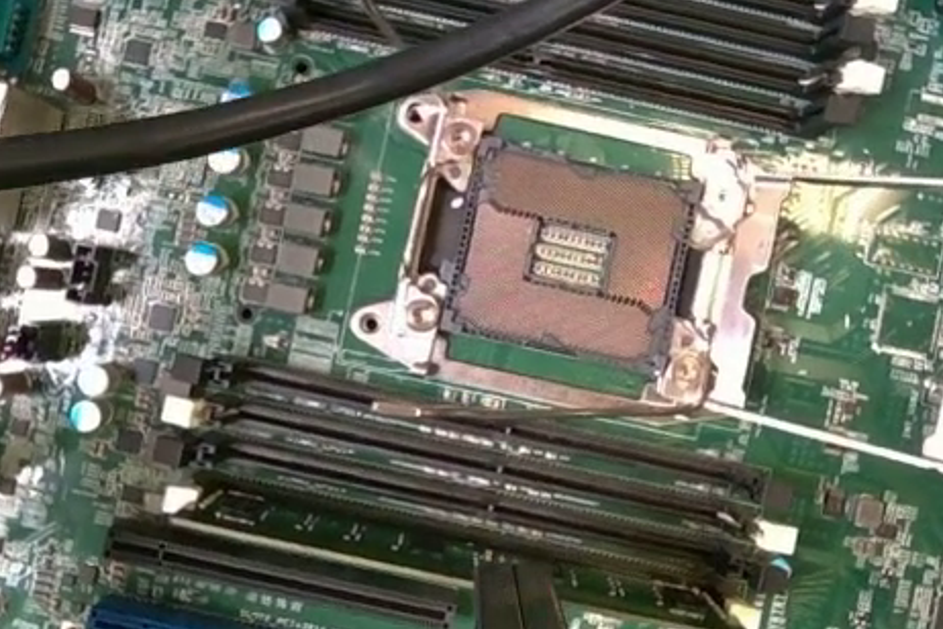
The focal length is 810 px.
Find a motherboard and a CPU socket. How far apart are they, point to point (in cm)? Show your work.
Motherboard: at (701, 307), depth ~ 20.6 cm
CPU socket: at (546, 252), depth ~ 21.1 cm
Gap in the image plane ~ 4.2 cm
Depth gap = 21.1 - 20.6 = 0.5 cm
Straight-line distance = sqrt(gap in the image plane**2 + depth gap**2) = sqrt(4.2**2 + 0.5**2) = 4.2 cm
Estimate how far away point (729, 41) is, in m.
0.21
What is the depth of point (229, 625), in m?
0.21
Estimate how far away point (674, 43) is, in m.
0.21
